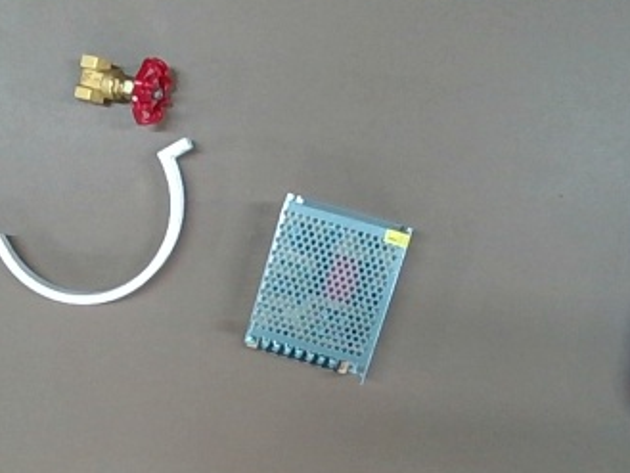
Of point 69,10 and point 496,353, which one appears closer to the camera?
point 69,10

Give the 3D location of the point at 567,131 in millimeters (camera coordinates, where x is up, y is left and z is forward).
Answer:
(81, -196, 626)

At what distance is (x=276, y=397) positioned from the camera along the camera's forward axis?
0.625 metres

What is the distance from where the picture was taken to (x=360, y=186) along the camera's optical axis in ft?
2.028

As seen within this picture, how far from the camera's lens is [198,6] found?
601 mm

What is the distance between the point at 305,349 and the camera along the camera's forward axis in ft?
1.941

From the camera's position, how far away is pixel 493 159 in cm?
62.4

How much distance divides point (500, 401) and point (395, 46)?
302 mm

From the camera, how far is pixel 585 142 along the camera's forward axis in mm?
627

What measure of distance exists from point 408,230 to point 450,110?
105mm

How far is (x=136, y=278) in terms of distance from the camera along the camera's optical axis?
1.935 ft

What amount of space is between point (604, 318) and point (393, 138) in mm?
228

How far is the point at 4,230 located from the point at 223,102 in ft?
0.694

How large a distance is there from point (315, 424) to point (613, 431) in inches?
9.86

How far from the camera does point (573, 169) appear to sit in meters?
0.628

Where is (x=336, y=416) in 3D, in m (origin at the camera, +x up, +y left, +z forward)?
(-0.154, -0.018, 0.629)

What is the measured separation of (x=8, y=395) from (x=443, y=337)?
376 mm

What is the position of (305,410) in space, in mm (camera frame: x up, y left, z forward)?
(-149, 8, 627)

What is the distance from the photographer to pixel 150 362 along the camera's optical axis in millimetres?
616
